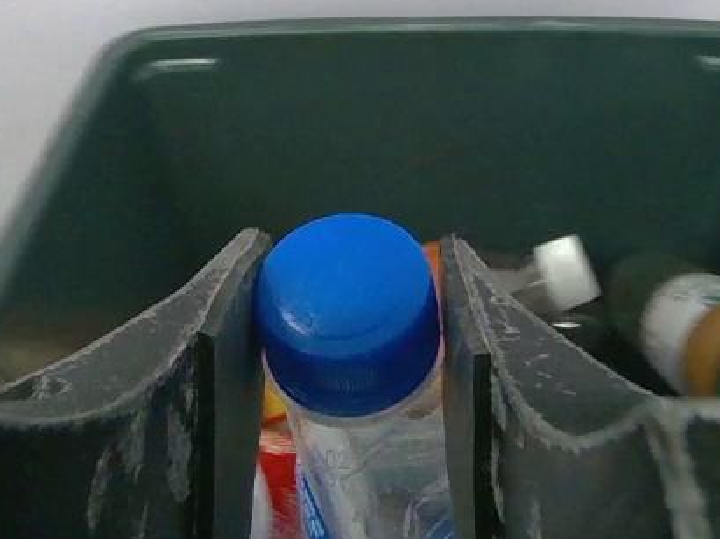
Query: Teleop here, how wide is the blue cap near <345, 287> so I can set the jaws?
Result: around 2.7 cm
